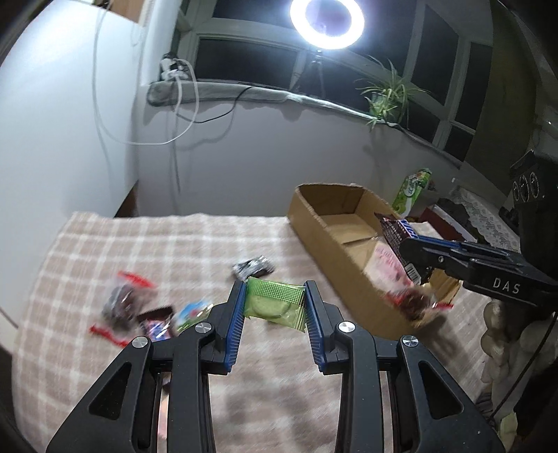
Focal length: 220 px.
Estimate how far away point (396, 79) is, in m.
0.58
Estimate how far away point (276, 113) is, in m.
0.58
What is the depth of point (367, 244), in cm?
33.6
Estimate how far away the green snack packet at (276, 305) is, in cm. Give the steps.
True span ~ 2.3 cm
Edges: (273, 323), (280, 282)
Span in pixels = sqrt((280 - 273)**2 + (323 - 282)**2) = 42 px
Distance from the camera = focal length * true span / span in pixels = 220 * 2.3 / 42 = 12.0 cm
